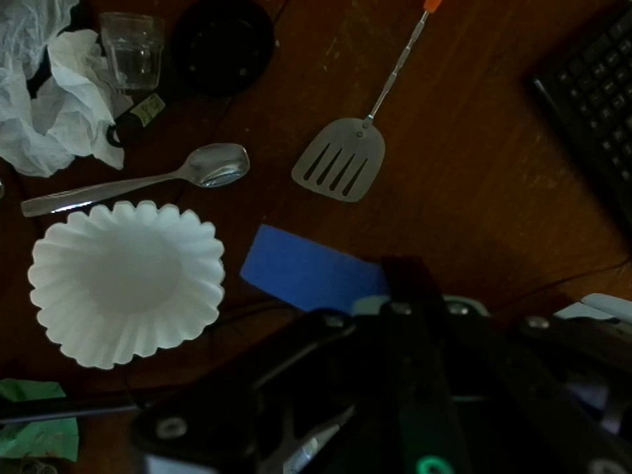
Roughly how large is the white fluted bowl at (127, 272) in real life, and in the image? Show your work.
Real size: about 15.7 cm
Edge pixels: (39, 307), (223, 248)
Apparent size = sqrt((223 - 39)^2 + (307 - 248)^2) = 193 px
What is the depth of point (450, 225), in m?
0.500
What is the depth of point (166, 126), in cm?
44.7
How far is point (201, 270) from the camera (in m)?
0.442
